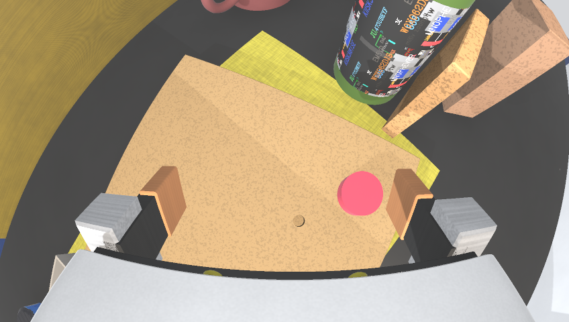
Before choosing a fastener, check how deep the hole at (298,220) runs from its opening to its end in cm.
0.9 cm

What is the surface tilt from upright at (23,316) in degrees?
90 degrees

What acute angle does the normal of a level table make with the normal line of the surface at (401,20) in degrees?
90 degrees

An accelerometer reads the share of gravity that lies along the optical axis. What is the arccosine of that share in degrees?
12 degrees

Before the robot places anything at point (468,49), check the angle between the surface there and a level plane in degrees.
0 degrees

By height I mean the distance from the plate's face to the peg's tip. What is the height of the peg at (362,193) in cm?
1.2 cm

